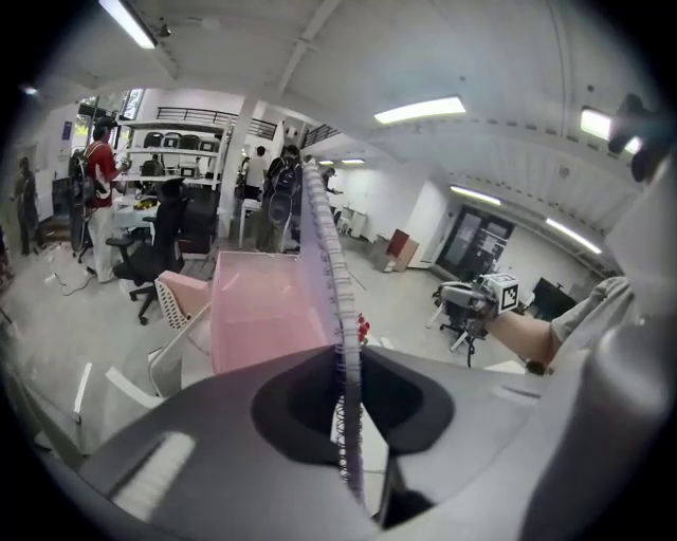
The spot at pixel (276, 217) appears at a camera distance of 2.02 m.
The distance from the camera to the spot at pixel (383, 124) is 2.31 m.
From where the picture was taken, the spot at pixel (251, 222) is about 2.99 m away.
